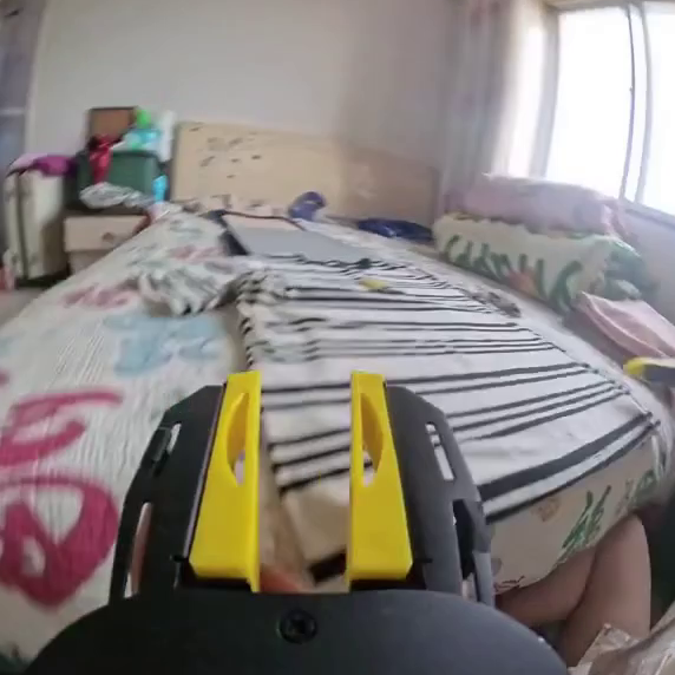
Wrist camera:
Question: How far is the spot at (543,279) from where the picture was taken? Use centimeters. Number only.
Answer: 116.1

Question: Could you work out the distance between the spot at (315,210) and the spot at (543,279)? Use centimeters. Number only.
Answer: 167.3

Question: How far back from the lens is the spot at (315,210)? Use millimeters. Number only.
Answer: 2349

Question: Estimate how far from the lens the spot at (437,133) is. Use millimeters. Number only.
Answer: 2579

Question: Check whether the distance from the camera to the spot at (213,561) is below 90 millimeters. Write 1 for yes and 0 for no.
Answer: 1

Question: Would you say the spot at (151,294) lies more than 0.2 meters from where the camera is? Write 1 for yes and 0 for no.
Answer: 1

